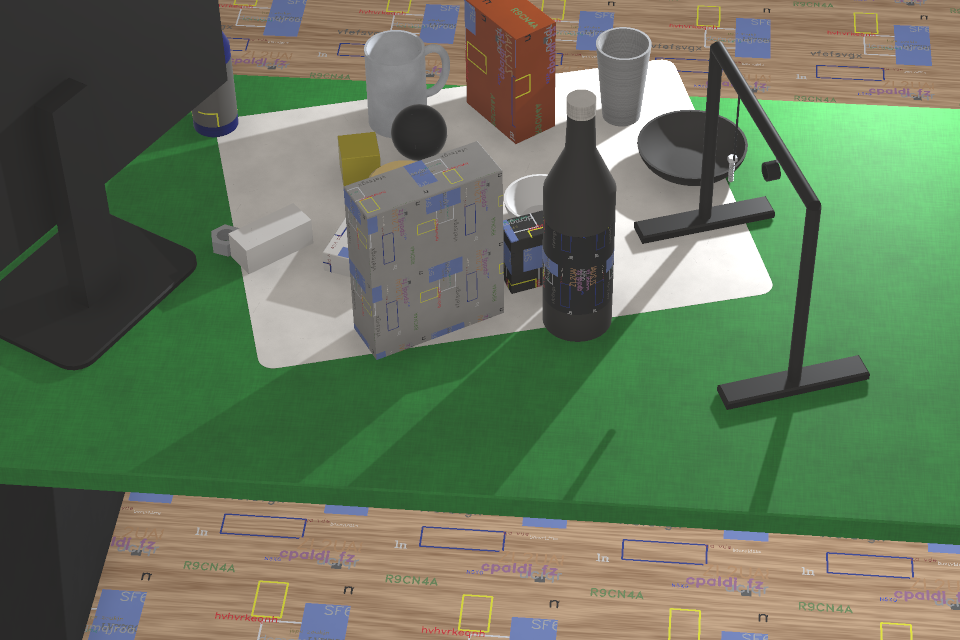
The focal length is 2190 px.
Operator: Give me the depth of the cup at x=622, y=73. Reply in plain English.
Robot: Estimated at 2.57 m.
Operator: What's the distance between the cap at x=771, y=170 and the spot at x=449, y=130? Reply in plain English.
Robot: The distance is about 0.54 m.
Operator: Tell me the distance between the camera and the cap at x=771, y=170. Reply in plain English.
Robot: Depth: 2.21 m.
